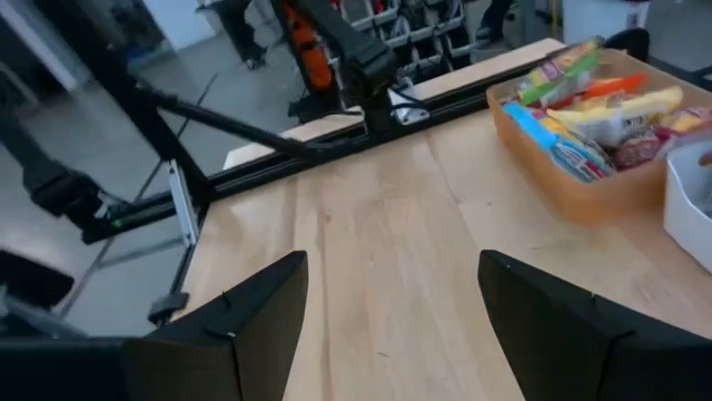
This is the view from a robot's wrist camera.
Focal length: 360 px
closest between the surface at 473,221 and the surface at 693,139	the surface at 693,139
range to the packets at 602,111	15 inches
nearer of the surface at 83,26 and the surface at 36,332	the surface at 83,26
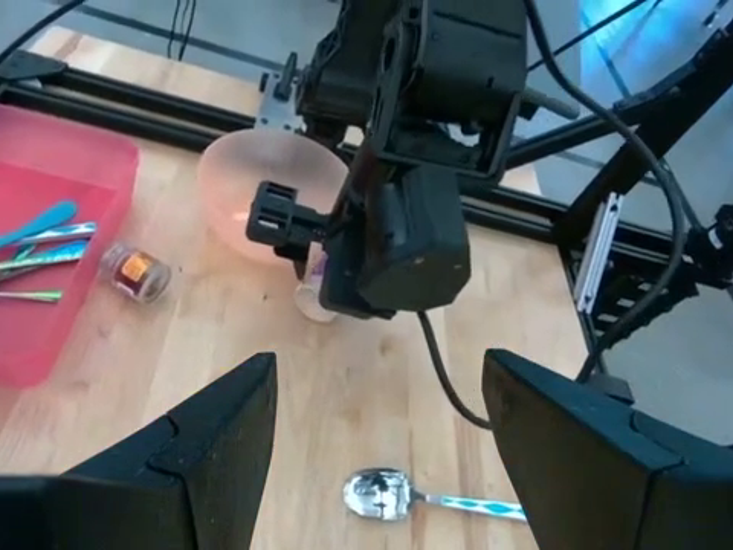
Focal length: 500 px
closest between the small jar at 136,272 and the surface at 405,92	the surface at 405,92
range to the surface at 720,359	82 inches
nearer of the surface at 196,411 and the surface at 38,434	the surface at 196,411
